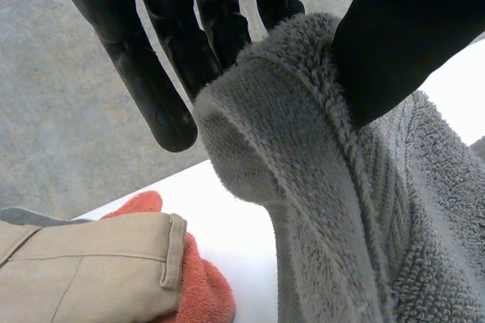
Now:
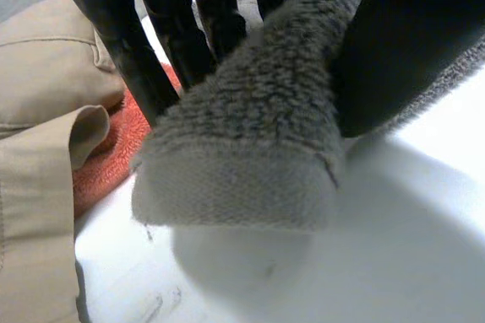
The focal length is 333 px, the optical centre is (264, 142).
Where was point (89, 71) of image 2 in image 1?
[153, 291]
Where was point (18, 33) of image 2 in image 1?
[107, 245]
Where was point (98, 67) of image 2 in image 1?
[162, 287]
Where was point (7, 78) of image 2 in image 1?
[85, 296]
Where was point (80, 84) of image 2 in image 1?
[141, 305]
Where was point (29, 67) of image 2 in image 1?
[105, 287]
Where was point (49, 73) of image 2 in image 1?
[119, 295]
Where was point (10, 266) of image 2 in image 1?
out of view
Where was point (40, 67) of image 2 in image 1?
[114, 287]
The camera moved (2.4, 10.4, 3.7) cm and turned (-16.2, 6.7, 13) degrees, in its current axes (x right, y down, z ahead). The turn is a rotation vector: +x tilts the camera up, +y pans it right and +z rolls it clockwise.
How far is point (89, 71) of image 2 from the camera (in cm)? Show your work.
In image 1: (153, 291)
Lens distortion: small
Corrected for the turn = (153, 291) rotated by (16.2, -6.7, -13) degrees = (145, 216)
Disparity in y = 216 - 71 = 145 px
Pixels from centre = 216 - 142 = 74 px
Depth = (focal length * move down - pixels from centre * move ahead) / disparity = (333 * 10.4 - 74 * 3.7) / 145 = (3463.2 - 273.8) / 145 = 3189.4 / 145 = 22.0 cm
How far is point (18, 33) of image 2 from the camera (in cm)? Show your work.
In image 1: (107, 245)
Lens distortion: small
Corrected for the turn = (107, 245) rotated by (16.2, -6.7, -13) degrees = (85, 188)
Disparity in y = 188 - 33 = 155 px
Pixels from centre = 188 - 142 = 46 px
Depth = (focal length * move down - pixels from centre * move ahead) / disparity = (333 * 10.4 - 46 * 3.7) / 155 = (3463.2 - 170.2) / 155 = 3293 / 155 = 21.2 cm
